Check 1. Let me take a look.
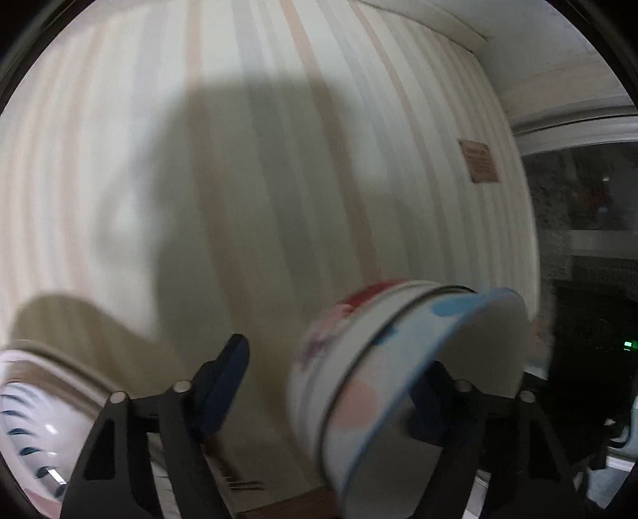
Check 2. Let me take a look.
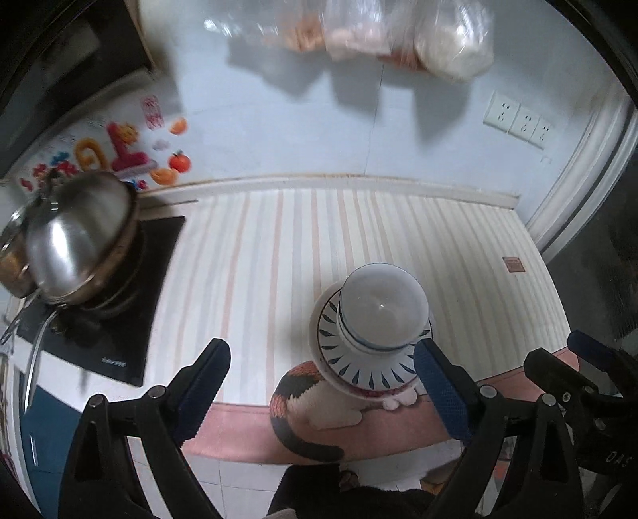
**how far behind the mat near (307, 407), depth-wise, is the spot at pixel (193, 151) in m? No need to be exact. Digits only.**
0.15

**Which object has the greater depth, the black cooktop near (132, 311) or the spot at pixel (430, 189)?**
spot at pixel (430, 189)

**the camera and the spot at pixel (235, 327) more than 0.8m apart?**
nope

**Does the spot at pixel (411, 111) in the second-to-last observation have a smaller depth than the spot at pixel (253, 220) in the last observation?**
yep

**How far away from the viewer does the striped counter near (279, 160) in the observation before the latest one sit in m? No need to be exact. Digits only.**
0.14

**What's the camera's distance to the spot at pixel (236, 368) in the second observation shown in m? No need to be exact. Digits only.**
0.37

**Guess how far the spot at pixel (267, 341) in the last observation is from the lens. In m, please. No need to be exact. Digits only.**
0.40

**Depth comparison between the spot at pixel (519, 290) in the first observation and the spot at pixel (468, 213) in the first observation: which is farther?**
spot at pixel (519, 290) in the first observation

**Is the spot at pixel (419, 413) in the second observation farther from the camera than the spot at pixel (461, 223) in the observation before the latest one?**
yep

